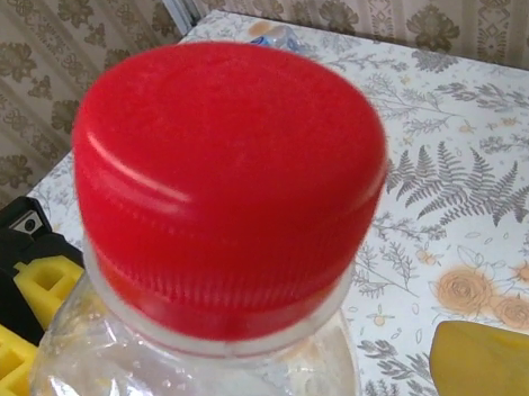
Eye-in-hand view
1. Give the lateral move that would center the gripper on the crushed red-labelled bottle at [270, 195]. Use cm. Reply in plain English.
With respect to the gripper tips, the lateral displacement of the crushed red-labelled bottle at [270, 195] is 0.4 centimeters to the right.
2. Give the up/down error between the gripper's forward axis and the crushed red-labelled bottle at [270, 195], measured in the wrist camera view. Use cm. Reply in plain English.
On the wrist cam picture, the crushed red-labelled bottle at [270, 195] is away from where the fingers aim, vertically, by 5.3 centimeters up.
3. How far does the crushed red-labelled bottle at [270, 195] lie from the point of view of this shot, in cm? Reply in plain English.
The crushed red-labelled bottle at [270, 195] is at a depth of 4.0 centimeters.
